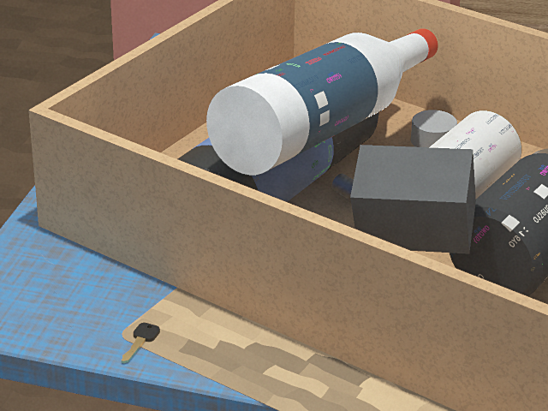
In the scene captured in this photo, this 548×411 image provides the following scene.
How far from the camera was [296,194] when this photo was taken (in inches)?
55.97

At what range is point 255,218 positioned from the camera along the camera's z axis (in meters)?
1.208

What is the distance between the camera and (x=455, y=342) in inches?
44.90

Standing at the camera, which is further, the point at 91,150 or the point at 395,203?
the point at 91,150

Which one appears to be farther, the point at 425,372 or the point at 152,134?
the point at 152,134

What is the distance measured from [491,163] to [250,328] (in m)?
0.286

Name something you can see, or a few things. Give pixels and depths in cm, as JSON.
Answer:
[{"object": "block", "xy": [415, 197], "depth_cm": 118.8}, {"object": "bottle", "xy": [310, 98], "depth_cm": 126.2}]

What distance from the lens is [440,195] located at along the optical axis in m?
1.186

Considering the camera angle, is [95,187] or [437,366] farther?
[95,187]

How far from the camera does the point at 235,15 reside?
151.4 cm

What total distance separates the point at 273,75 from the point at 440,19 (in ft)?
0.980

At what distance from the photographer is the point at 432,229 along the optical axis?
120.9 centimetres

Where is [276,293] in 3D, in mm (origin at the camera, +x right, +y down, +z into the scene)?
(2, 71, 1233)

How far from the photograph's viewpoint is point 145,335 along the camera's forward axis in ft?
4.072

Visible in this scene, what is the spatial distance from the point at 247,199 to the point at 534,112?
0.401 metres

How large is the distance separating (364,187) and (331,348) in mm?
133

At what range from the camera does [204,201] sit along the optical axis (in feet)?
4.049

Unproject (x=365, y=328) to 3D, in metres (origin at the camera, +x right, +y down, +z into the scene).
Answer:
(0.071, 0.096, 1.191)
